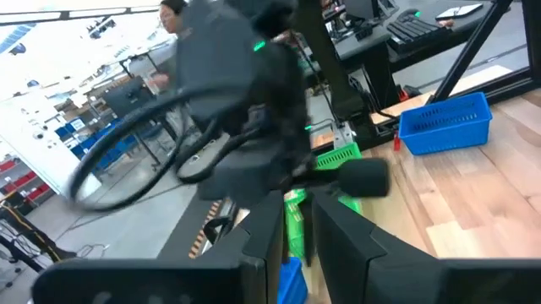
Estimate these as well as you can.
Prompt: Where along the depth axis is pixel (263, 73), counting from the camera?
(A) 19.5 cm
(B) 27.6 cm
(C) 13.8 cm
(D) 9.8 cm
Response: (A)

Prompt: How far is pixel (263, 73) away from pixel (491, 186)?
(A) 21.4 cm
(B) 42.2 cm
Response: (B)

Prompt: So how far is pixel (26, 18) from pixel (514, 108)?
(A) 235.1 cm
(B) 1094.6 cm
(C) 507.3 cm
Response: (C)

